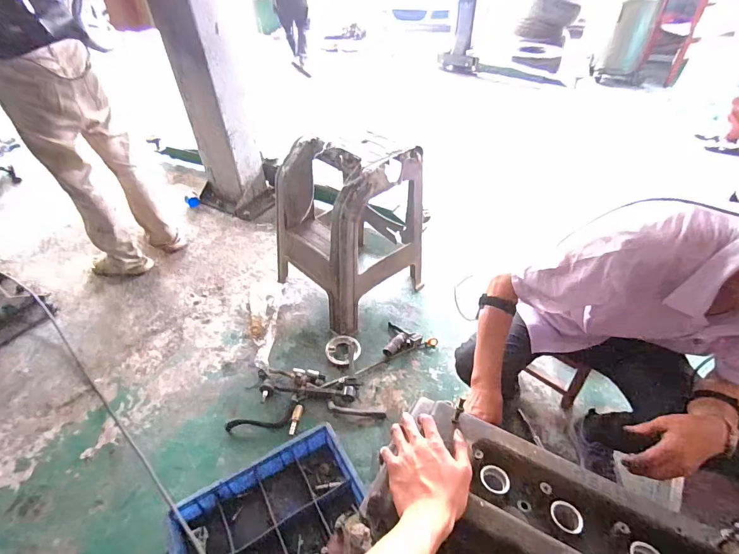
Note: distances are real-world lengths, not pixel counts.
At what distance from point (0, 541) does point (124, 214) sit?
4.033 ft

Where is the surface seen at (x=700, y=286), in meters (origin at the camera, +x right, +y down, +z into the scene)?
(0.539, 0.015, 0.621)

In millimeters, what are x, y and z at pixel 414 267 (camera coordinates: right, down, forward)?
(174, -36, 1496)

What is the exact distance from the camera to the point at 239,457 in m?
1.073

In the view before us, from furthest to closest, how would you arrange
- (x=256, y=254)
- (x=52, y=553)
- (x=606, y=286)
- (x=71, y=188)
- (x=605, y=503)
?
(x=256, y=254) → (x=71, y=188) → (x=52, y=553) → (x=606, y=286) → (x=605, y=503)

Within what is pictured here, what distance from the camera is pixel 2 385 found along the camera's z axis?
1.185 meters

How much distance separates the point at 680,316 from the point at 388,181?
0.801m

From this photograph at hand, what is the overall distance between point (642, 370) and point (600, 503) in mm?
584

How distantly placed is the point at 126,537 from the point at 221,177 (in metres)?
1.502

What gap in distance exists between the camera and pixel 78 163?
1.349 meters

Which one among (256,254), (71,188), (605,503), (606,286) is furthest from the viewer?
(256,254)

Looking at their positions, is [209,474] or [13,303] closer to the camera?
[209,474]

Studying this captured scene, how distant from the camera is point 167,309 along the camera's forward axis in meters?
1.430

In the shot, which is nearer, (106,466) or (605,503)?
(605,503)

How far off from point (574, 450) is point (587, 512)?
2.453 ft

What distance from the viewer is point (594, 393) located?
121.5 cm

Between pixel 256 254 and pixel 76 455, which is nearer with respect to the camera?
pixel 76 455

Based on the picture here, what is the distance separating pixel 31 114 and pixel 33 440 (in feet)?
3.200

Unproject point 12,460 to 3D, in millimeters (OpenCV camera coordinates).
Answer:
(-958, 493, 1027)

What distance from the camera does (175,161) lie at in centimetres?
236.0

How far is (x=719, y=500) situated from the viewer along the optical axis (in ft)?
3.444

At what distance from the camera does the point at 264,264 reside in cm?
166.4

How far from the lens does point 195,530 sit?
2.840 feet
